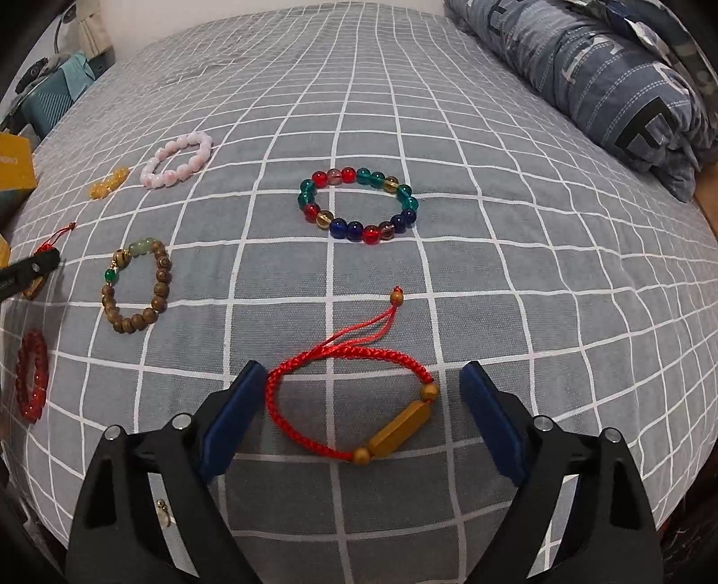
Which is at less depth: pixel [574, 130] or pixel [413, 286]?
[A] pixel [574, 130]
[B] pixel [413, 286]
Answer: B
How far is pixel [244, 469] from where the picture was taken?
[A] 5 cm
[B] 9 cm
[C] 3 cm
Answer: B
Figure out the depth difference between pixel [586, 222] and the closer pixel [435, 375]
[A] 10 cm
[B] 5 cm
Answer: B
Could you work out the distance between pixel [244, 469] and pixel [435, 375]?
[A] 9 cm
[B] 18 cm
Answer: A
